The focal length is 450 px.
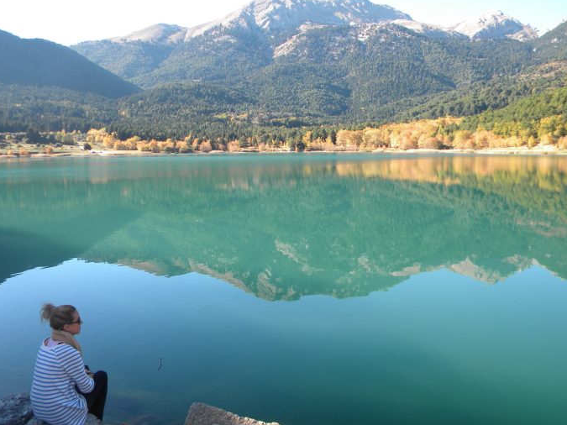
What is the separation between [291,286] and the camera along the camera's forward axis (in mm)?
10731

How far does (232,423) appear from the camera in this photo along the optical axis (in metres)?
4.41

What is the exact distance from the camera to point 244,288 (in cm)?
1066

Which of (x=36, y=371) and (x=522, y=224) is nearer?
(x=36, y=371)

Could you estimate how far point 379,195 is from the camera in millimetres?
27630

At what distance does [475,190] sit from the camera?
28.8m

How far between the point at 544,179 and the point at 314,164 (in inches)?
1240

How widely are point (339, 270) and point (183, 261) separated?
4.74 meters

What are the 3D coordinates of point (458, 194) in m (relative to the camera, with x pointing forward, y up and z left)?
(27.36, 1.10, -10.55)

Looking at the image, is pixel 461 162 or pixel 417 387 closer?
pixel 417 387

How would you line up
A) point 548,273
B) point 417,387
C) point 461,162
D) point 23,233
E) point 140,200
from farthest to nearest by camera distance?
point 461,162, point 140,200, point 23,233, point 548,273, point 417,387

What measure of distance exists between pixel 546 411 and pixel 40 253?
14.5 metres

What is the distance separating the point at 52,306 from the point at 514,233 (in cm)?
1668

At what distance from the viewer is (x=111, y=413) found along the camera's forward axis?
545cm

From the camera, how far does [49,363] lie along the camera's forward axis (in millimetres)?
3881

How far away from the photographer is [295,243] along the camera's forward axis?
51.3 ft

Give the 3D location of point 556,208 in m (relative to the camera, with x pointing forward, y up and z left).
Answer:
(21.40, 0.18, -12.82)

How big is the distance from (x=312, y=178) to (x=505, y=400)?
3429 cm

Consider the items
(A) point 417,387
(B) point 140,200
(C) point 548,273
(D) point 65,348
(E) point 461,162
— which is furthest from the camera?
(E) point 461,162

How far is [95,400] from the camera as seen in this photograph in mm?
4509

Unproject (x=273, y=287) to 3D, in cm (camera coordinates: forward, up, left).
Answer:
(1071, -179, 24)

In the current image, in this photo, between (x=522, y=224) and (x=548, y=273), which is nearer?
(x=548, y=273)

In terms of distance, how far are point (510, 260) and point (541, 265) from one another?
819 mm
